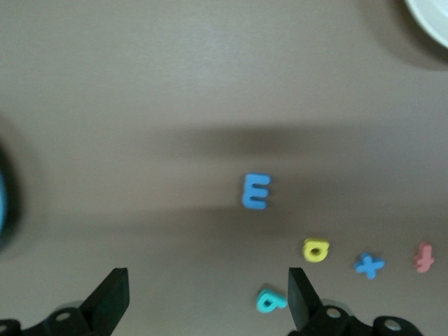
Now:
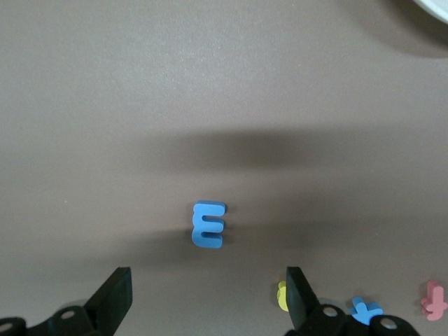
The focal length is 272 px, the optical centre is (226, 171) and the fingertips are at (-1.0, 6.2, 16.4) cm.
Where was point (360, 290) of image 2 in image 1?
[367, 248]
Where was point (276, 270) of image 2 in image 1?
[304, 230]
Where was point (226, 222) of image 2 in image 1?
[270, 190]
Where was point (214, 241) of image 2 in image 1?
[259, 203]
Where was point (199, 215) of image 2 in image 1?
[250, 183]
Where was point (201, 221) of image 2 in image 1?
[251, 188]
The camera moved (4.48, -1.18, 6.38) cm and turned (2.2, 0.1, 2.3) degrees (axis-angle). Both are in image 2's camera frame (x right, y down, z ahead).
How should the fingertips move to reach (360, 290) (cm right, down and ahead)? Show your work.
Same point in image 1: (367, 248)
Lens distortion: small
Without the rotation = (367, 248) rotated by (-2.2, -0.1, -2.3) degrees = (371, 254)
Shift in y = 254 - 290 = -36 px
Pixels from centre = 254 - 171 = 83 px
Depth = (focal length * move down - pixels from centre * move ahead) / shift = (272 * (-1.18) - 83 * 6.38) / (-36) = (-320.96 - 529.54) / (-36) = -850.5 / (-36) = 23.6 cm
Right of the camera ≈ 11.8 cm
Down from the camera ≈ 10.5 cm
Offset = (right, down, depth) - fingertips = (11.8, 10.5, 23.6) - (-1.0, 6.2, 16.4) = (12.8, 4.3, 7.2) cm
Between the fingers? no
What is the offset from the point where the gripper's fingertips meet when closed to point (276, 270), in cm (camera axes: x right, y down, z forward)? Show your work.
Same point in image 1: (304, 230)
Lens distortion: small
Without the rotation = (304, 230) rotated by (-2.2, -0.1, -2.3) degrees = (307, 238)
Shift in y = 238 - 270 = -32 px
Pixels from centre = 238 - 171 = 67 px
Depth = (focal length * move down - pixels from centre * move ahead) / shift = (272 * (-1.18) - 67 * 6.38) / (-32) = (-320.96 - 427.46) / (-32) = -748.42 / (-32) = 23.4 cm
Right of the camera = (x - centre x) * depth / focal length = (276 - 226) * 23.4 / 272 = 4.3 cm
Down from the camera = (y - centre y) * depth / focal length = (270 - 171) * 23.4 / 272 = 8.5 cm
Offset = (right, down, depth) - fingertips = (4.3, 8.5, 23.4) - (-1.0, 6.2, 16.4) = (5.3, 2.3, 7.0) cm
Between the fingers? no
